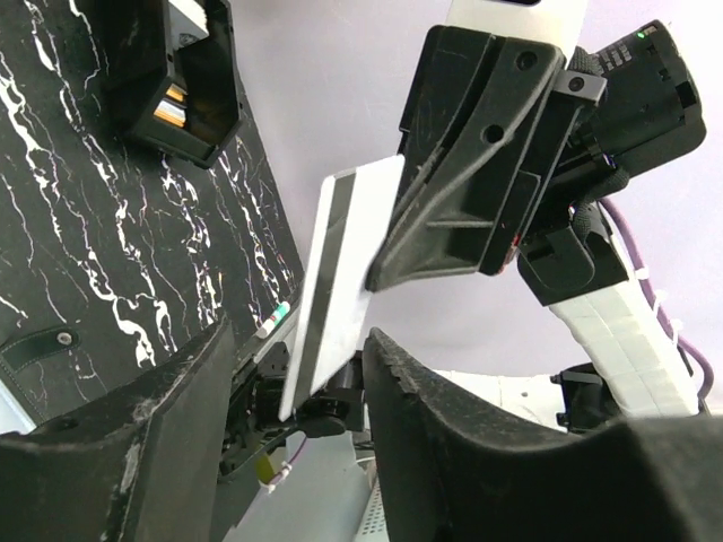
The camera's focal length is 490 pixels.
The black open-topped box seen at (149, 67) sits 42.3 centimetres from the camera.
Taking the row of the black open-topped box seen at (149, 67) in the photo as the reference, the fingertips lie below it.
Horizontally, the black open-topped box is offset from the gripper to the left.
